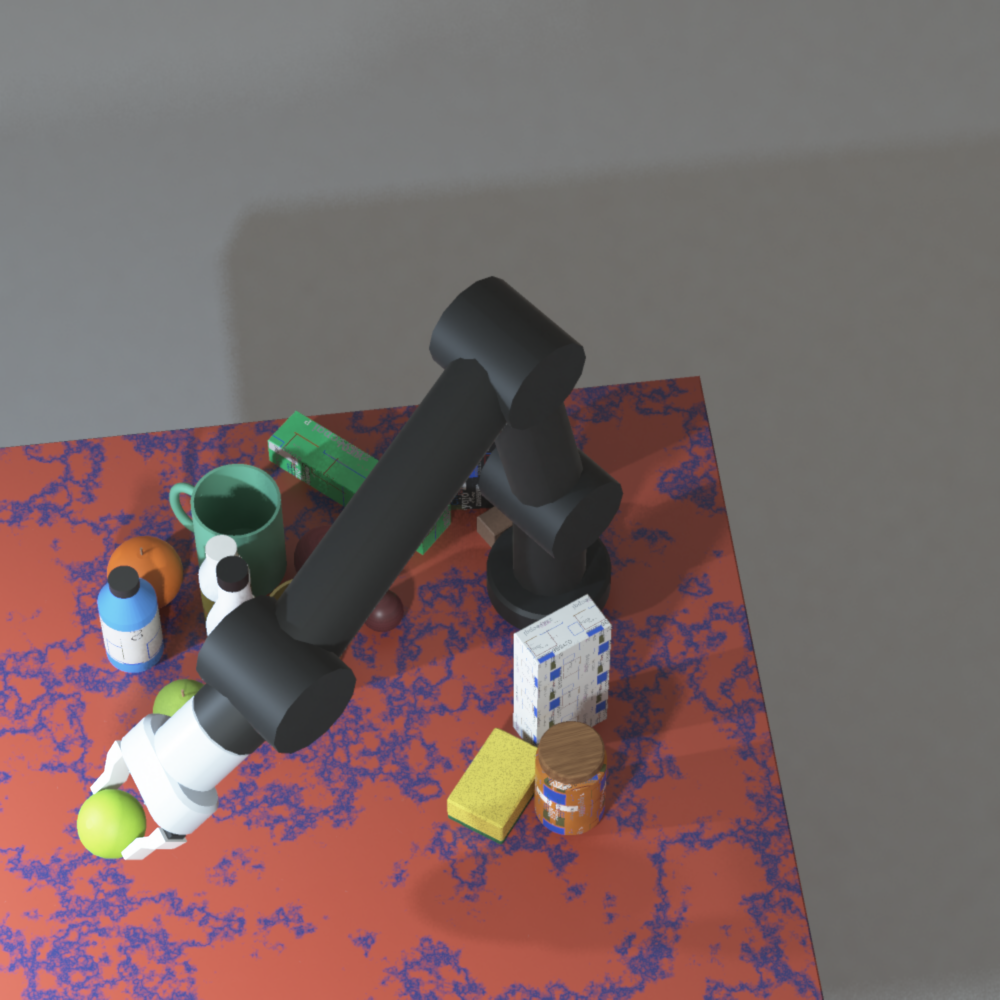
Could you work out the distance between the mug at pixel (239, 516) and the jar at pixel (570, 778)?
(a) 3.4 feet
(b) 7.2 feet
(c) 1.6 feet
(c) 1.6 feet
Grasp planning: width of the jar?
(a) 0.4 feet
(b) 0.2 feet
(b) 0.2 feet
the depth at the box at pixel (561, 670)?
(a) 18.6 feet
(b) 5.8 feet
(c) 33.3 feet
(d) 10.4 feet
(d) 10.4 feet
